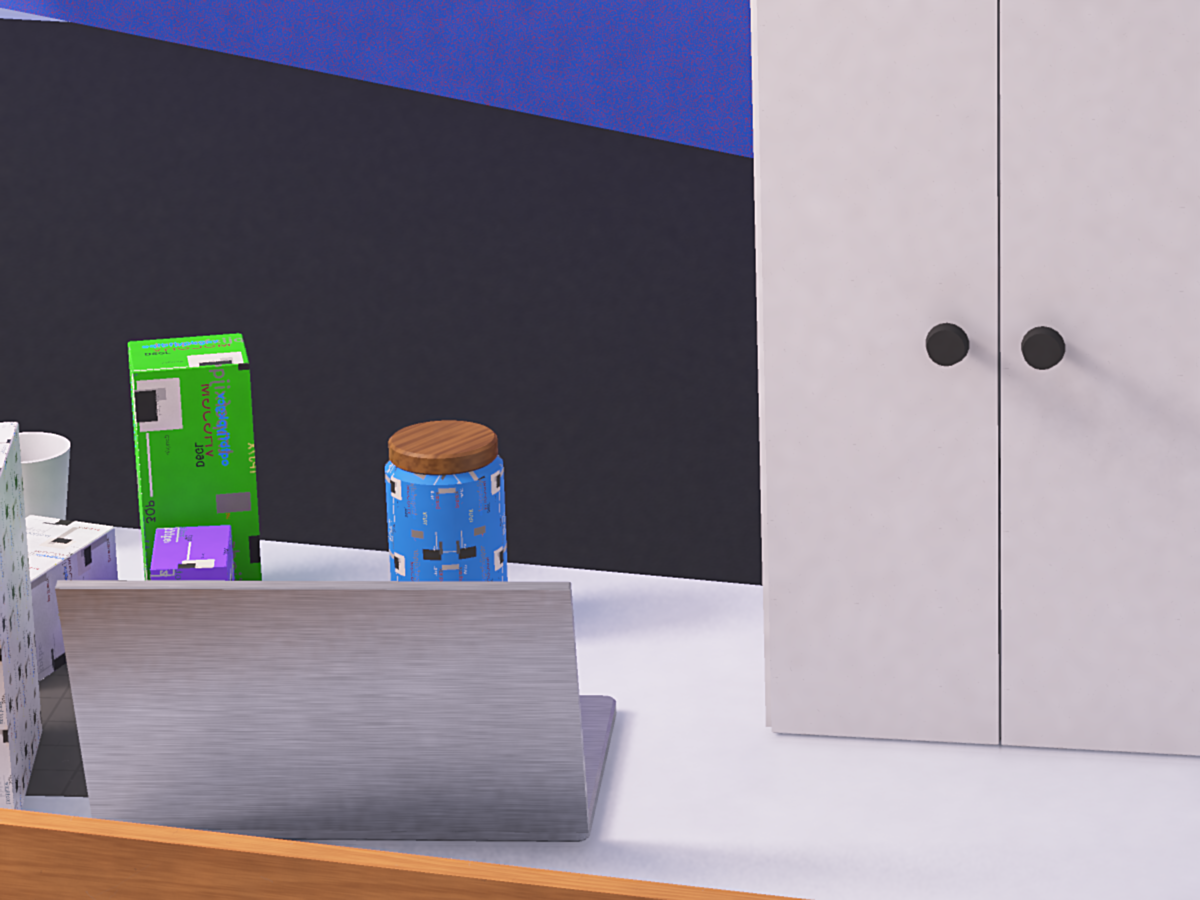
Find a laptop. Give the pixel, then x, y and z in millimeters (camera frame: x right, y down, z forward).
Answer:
(336, 708), at (-161, 158, 2768)

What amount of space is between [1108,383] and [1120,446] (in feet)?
0.139

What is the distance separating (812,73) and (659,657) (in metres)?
0.484

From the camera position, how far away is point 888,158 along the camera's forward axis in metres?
2.820

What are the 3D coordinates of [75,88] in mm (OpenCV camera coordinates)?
(-881, -607, 7608)

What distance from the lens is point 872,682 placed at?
9.647 ft

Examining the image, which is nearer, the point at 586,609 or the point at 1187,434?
the point at 1187,434

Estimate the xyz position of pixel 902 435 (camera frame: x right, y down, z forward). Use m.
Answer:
(0.192, -0.009, 2.879)

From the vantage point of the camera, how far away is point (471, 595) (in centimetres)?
270.8

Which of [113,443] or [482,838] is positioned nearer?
[482,838]

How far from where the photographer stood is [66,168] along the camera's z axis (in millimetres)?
7143

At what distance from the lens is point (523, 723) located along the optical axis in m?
2.764

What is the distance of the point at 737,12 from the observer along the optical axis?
7.015 metres

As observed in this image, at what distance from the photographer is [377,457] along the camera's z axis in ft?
19.062

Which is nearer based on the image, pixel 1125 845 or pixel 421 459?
pixel 1125 845

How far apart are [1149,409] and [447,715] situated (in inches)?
18.95

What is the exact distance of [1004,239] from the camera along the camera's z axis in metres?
2.821

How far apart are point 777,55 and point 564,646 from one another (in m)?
0.396
